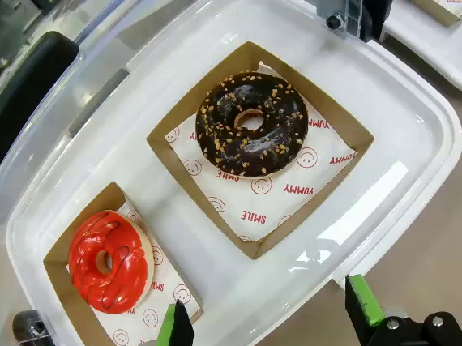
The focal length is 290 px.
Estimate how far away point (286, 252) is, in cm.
23.2
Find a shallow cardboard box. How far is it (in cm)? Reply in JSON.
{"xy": [92, 334], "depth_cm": 23.3}
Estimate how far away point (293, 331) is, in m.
0.23
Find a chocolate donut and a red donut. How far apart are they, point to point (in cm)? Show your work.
Chocolate donut: at (238, 150), depth: about 22.7 cm
Red donut: at (114, 291), depth: about 22.6 cm
Offset in the image plane: about 15.5 cm
Depth offset = 22.7 - 22.6 = 0.1 cm
Distance = sqrt(offset in the image plane^2 + depth offset^2) = sqrt(15.5^2 + 0.1^2) = 15.5 cm
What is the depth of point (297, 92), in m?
0.23
